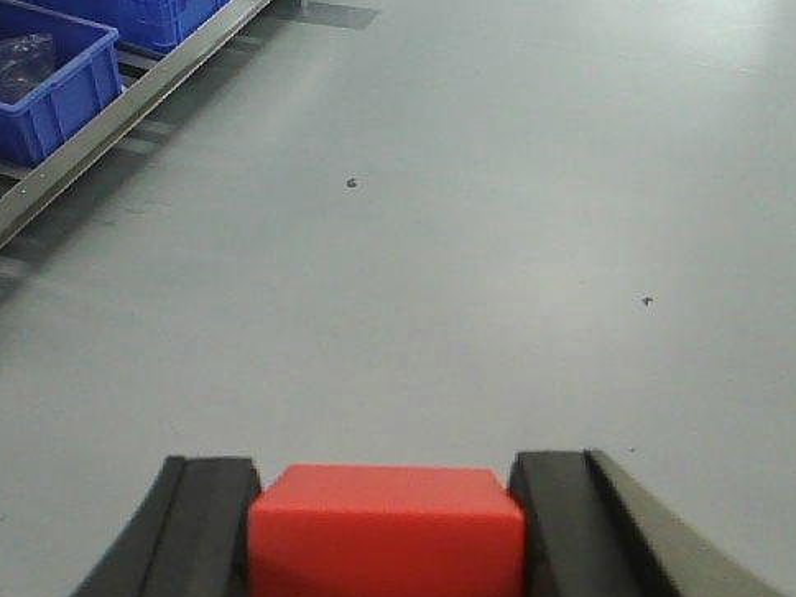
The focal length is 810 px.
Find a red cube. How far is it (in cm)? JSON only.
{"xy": [387, 569], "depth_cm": 10.5}
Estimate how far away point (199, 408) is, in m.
1.451
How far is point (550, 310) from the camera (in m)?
1.552
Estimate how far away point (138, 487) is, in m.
1.338
